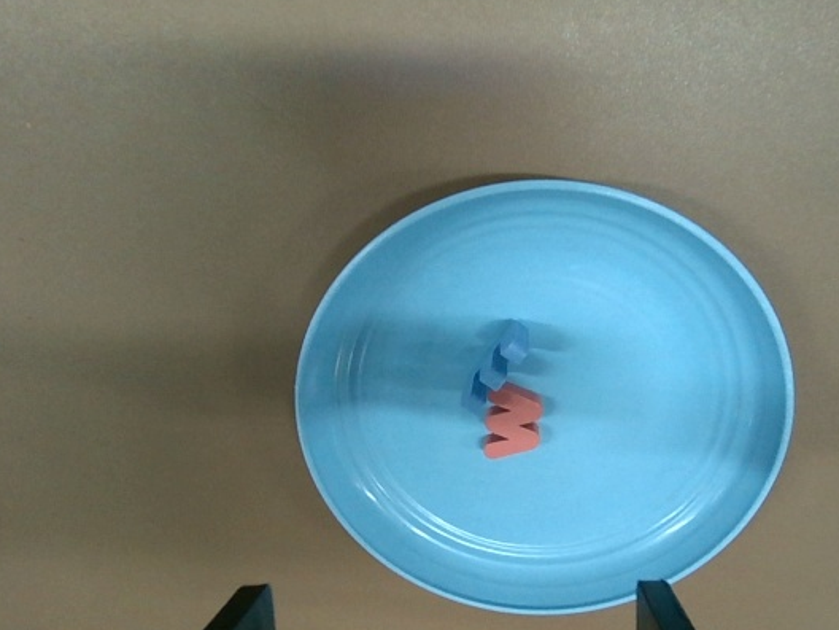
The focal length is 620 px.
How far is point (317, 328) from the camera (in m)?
0.234
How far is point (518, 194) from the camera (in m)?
0.212
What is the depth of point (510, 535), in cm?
29.0
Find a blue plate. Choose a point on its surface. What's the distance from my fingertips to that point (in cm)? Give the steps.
Where the fingertips would meet: at (457, 591), depth ≈ 16.4 cm
Blue plate: at (658, 363), depth ≈ 25.4 cm
Forward = object depth − fingertip depth = 25.4 − 16.4 = 9.0 cm
Right of the fingertips ≈ 7.7 cm
Down from the fingertips ≈ -6.1 cm
Straight-line distance = √(forward² + right² + down²) = √(9.0² + 7.7² + (-6.1)²) = 13.3 cm
